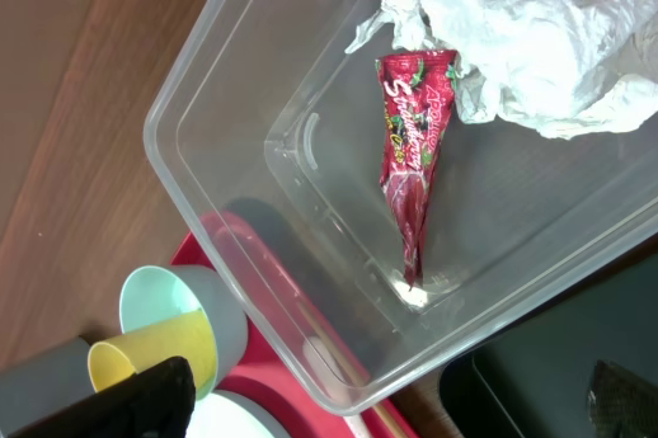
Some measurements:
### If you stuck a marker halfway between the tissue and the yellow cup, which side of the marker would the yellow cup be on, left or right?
left

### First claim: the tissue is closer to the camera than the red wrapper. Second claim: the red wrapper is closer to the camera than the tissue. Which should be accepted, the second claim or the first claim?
the first claim

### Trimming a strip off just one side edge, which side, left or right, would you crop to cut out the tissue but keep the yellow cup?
right

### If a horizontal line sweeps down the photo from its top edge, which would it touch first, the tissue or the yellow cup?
the tissue

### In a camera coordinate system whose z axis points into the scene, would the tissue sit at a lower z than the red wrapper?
yes

